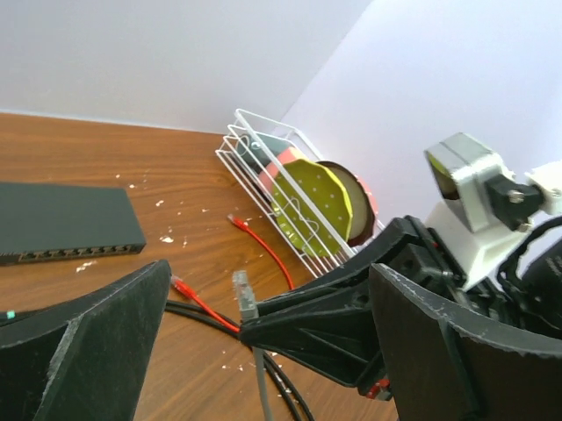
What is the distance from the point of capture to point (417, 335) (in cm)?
9.5

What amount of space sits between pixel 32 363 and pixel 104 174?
522mm

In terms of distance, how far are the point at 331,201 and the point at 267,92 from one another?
396 mm

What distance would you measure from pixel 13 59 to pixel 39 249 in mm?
277

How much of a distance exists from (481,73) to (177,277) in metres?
0.729

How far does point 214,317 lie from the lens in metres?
0.468

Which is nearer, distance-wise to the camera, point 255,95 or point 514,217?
point 514,217

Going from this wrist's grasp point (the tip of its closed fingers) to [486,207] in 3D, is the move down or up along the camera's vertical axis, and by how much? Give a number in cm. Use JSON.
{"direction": "up", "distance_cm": 2.7}

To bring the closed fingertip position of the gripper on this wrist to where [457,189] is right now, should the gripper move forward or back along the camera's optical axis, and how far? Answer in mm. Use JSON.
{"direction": "forward", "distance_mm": 21}

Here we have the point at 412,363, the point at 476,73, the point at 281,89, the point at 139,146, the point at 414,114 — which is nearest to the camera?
the point at 412,363

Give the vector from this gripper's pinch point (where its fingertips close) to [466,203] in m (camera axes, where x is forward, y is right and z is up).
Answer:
(0.020, 0.097, 0.029)

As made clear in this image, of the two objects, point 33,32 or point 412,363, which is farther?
point 33,32

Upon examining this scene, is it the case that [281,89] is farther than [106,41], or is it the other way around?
[281,89]

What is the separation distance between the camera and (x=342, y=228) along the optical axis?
61.3 centimetres

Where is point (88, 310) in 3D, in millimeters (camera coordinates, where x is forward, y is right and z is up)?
(89, -52, -26)

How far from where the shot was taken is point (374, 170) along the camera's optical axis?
875 millimetres

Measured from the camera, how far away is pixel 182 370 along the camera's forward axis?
0.399m

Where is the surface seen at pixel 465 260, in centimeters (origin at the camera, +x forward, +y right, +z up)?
(17.7, 9.3, -2.4)

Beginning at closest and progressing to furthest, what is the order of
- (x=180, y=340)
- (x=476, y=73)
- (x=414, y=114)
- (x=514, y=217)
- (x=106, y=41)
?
(x=514, y=217) < (x=180, y=340) < (x=106, y=41) < (x=476, y=73) < (x=414, y=114)

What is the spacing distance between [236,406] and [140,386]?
339 millimetres

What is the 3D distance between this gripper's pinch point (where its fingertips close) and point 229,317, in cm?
37.5

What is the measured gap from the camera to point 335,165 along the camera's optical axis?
0.704 metres

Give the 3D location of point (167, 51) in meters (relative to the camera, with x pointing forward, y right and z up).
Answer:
(0.589, -0.207, 0.281)

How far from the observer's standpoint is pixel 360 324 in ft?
0.656

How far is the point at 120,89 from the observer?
1.932ft

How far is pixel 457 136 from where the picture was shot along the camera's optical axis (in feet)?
0.616

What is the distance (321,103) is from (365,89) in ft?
0.414
